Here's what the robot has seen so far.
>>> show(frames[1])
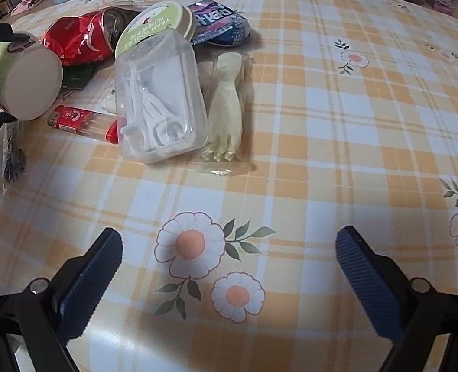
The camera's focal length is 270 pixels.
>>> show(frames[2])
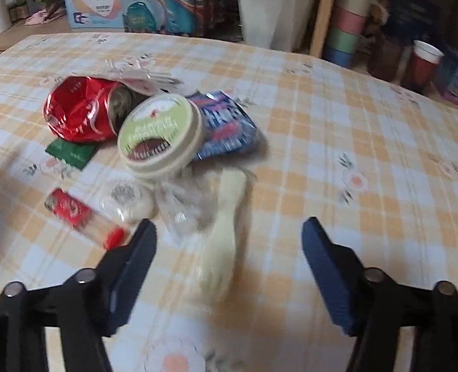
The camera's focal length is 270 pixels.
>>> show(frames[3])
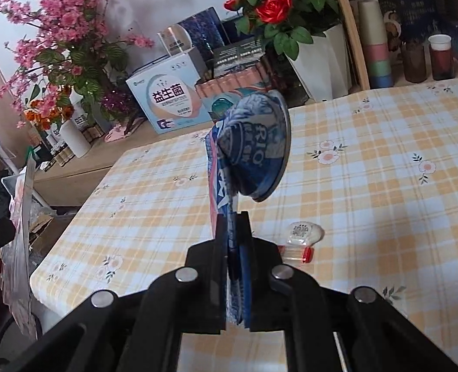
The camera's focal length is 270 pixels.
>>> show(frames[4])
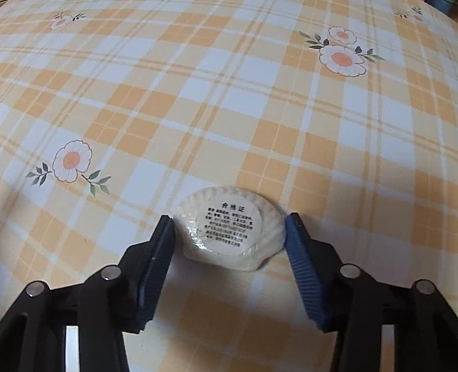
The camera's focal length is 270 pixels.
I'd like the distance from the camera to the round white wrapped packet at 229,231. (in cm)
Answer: About 11.9 cm.
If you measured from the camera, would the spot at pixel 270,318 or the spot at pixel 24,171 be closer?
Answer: The spot at pixel 270,318, it seems.
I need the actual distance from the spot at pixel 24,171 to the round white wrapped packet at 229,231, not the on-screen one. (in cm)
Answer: The distance is about 14.8 cm.
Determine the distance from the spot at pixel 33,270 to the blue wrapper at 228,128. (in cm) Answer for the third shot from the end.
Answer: Roughly 22.2 cm.
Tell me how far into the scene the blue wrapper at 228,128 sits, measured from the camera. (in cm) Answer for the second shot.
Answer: 25.3 cm.
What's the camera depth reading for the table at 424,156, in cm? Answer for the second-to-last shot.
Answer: Approximately 34.4 cm.
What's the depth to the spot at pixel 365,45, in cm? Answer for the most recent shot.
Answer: Around 18.7 cm.
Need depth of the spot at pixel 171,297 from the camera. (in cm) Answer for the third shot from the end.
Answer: Its depth is about 17.6 cm.
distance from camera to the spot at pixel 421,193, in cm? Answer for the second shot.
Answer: Approximately 24.7 cm.
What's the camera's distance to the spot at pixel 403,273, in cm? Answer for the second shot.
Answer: It's 18.9 cm away.
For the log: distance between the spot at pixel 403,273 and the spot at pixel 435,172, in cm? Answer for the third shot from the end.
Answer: Around 16.9 cm, point to point.
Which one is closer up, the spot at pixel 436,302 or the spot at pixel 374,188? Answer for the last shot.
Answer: The nearer one is the spot at pixel 436,302.
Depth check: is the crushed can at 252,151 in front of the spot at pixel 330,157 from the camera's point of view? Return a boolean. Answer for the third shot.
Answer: true
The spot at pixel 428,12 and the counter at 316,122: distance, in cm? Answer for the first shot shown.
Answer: I get 43.3 cm.
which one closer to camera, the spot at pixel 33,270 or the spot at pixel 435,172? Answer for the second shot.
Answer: I'd say the spot at pixel 33,270.
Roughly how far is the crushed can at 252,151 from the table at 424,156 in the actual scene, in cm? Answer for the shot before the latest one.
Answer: The distance is about 37.9 cm.
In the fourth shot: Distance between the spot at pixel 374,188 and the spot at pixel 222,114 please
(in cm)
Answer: Just about 10.1 cm.
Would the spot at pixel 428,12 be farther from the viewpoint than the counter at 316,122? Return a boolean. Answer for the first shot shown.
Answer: true
